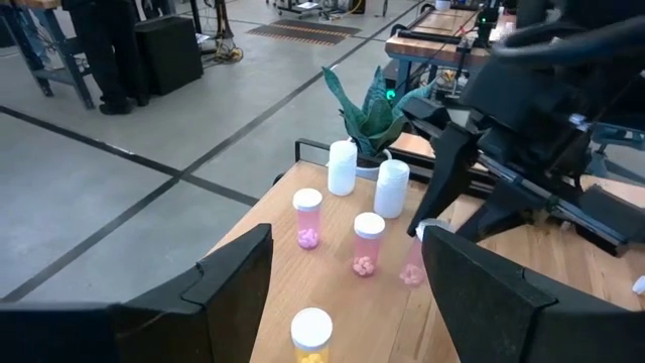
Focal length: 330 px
Question: Suppose the image is a map with north at the top. Is the white-capped bottle located at (x=344, y=151) north of the pink bottle located at (x=368, y=222)?
Answer: yes

Question: If you scatter-plot the objects' pixel coordinates on matplotlib's default y-up axes without inverting them, which of the pink bottle located at (x=368, y=222) or the white-capped bottle located at (x=344, y=151) is plotted higher?
Answer: the pink bottle

